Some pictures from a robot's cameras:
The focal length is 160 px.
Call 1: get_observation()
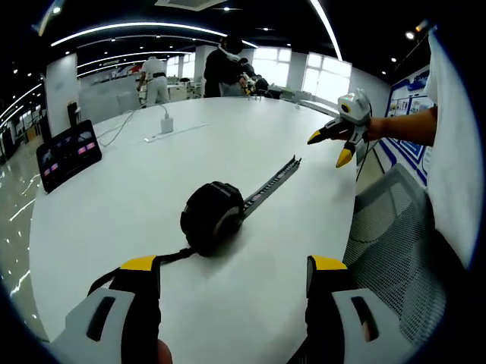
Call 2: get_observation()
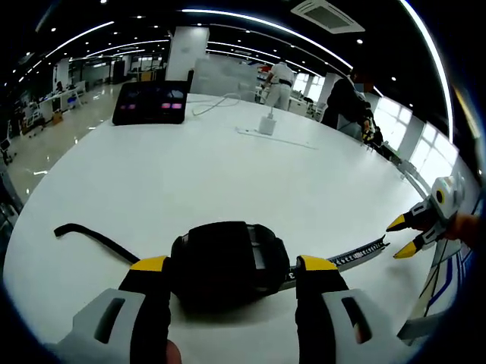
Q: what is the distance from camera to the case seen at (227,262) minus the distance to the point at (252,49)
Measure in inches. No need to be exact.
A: -165 in
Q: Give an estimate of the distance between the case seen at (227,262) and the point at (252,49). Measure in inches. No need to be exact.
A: 256 in
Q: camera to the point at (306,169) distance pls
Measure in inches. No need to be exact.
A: 14 in
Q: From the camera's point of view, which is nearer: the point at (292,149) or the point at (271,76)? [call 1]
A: the point at (292,149)
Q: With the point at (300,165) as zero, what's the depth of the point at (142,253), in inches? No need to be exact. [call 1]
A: -10 in
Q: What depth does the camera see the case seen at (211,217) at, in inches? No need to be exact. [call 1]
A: 6 in
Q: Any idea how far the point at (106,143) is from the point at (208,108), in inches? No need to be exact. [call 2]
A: 18 in
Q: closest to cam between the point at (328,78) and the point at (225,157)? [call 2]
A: the point at (225,157)
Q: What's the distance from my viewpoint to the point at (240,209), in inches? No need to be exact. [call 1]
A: 8 in
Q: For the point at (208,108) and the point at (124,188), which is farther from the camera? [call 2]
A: the point at (208,108)
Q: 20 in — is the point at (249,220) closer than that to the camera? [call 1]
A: yes
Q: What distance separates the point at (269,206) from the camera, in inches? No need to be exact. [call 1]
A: 11 in
